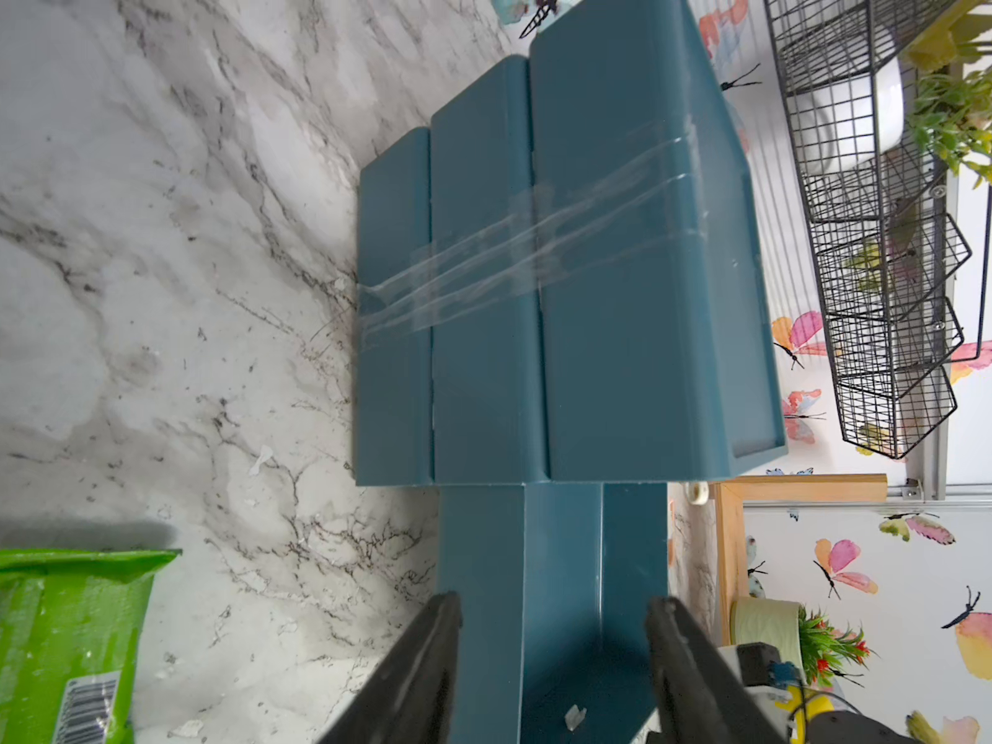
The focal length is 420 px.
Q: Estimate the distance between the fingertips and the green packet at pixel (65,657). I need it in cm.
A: I estimate 19.0 cm.
